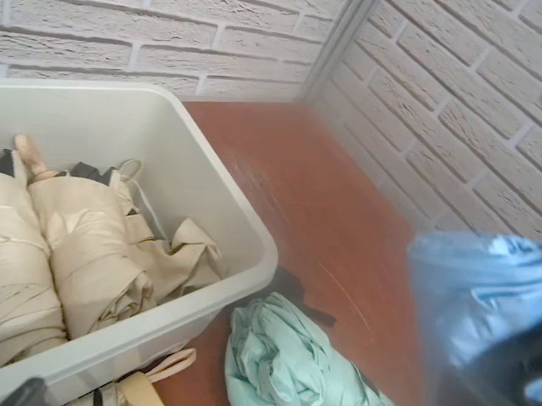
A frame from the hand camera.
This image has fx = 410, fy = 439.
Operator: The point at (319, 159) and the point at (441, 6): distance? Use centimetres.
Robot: About 32.3 centimeters.
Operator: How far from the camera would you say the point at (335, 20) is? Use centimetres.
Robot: About 80.7 centimeters.
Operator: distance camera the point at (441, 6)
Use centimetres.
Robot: About 68.5 centimeters.
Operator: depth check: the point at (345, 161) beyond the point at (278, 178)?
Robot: Yep.
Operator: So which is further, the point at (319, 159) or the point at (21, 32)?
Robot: The point at (319, 159).
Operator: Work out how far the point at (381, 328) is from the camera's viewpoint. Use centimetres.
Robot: About 53.3 centimeters.
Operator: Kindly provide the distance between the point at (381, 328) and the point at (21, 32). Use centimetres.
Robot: About 56.9 centimeters.
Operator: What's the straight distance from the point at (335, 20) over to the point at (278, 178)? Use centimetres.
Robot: About 37.9 centimeters.
